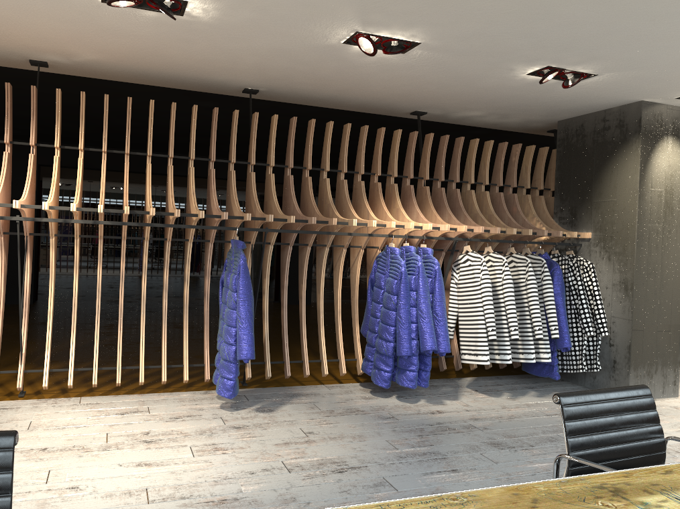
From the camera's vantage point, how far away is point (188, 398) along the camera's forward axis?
498cm

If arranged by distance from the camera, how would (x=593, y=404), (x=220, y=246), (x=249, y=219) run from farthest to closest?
(x=220, y=246) > (x=249, y=219) > (x=593, y=404)

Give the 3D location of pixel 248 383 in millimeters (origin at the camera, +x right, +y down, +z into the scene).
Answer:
(-861, 1213, 5615)

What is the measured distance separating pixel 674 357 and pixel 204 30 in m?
5.11

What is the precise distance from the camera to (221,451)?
3796 millimetres

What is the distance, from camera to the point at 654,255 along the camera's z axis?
5.56m

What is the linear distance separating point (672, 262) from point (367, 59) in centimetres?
352

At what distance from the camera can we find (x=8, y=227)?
491 cm

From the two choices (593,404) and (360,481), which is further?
(360,481)

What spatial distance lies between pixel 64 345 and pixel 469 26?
5.80 meters

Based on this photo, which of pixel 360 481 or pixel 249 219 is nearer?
pixel 360 481

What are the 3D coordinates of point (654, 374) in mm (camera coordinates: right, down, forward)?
(2955, 1131, 5615)

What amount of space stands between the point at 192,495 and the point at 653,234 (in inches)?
183

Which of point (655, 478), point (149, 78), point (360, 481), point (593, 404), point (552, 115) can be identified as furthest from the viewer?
point (552, 115)

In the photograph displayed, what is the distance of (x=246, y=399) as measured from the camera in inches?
197

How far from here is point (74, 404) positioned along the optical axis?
15.3ft

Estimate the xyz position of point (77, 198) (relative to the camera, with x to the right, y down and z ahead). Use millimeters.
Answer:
(-2065, -441, 4670)

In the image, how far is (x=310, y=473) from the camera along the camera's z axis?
3.49 m

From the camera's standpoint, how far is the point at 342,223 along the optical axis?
5.15 metres

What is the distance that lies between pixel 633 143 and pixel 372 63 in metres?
2.67

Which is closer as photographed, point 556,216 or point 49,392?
point 49,392

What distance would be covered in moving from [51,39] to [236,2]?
5.77 feet

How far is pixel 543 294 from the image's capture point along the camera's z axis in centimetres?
553
